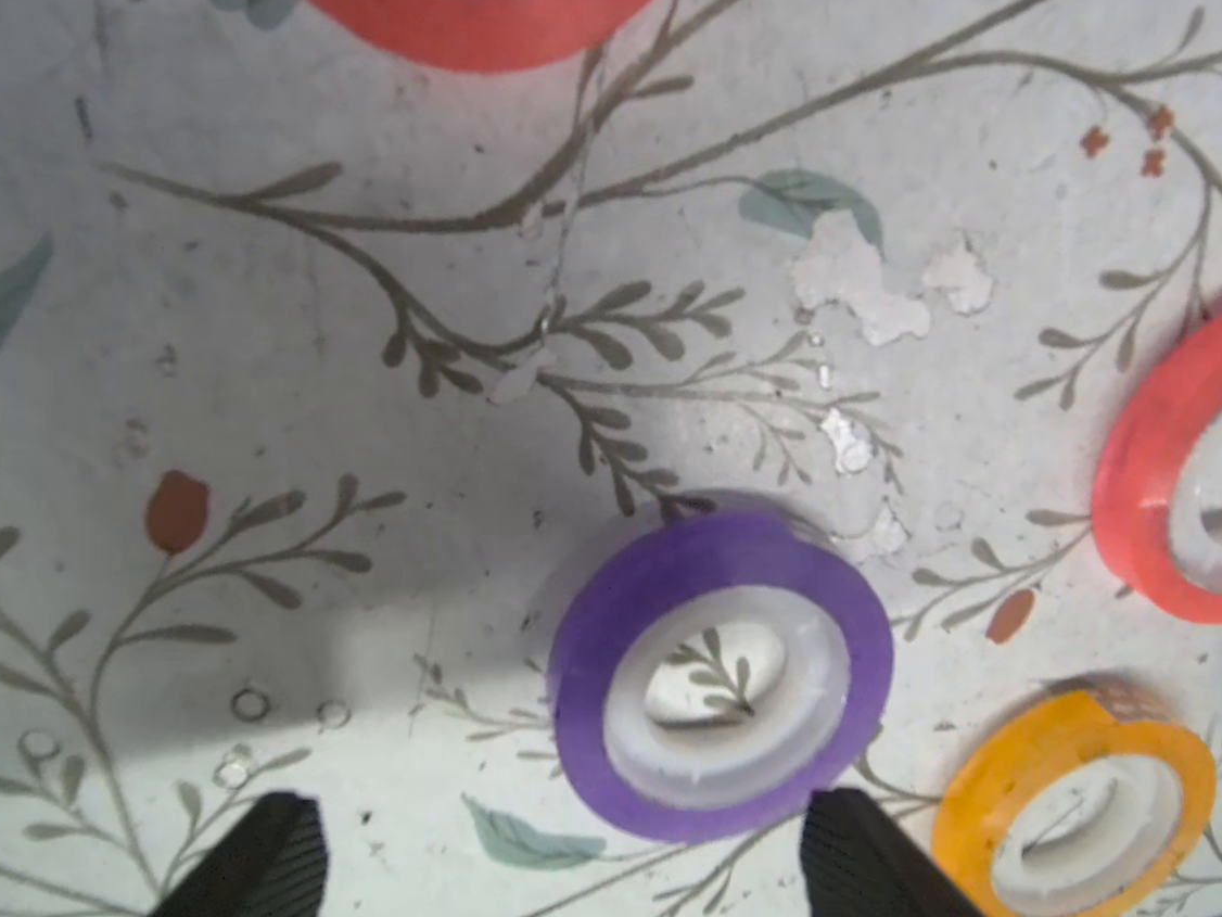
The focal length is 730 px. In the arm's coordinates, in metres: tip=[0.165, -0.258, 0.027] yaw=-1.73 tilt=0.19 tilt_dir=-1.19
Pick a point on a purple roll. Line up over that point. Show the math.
Purple roll: at (721, 673)
Going straight down, the gripper lands at: (563, 720)
Gap right in the image ~ 0.026 m
Gap up in the image ~ 0.003 m
Image right, in the arm's axes = (cos(yaw), sin(yaw)) = (cos(-1.73), sin(-1.73)) = (-0.159, -0.987)
Image up, in the arm's axes = (-sin(yaw), cos(yaw)) = (0.987, -0.159)
Move = gap right * image right + gap up * image up = 0.026 * (-0.159, -0.987) + 0.003 * (0.987, -0.159) = (-0.001, -0.026) m
New position = tip + move = (0.165, -0.258) + (-0.001, -0.026) = (0.164, -0.284) m
Distance to move = sqrt((-0.001)**2 + (-0.026)**2) = 0.026 m
Already lined up (within 0.02 m)? 0.026 >= 0.02, so no
